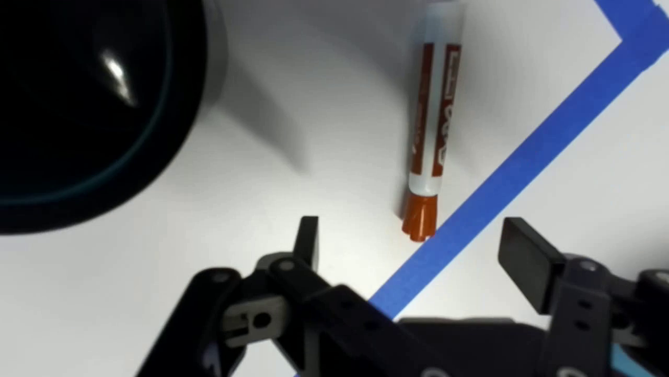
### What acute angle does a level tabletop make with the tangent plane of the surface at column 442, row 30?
15°.

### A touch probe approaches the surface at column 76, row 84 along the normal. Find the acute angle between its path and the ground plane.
70°.

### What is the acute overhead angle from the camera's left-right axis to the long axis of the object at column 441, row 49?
87°.

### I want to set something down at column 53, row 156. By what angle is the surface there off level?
87°.

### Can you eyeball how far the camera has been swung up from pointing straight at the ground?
22°.

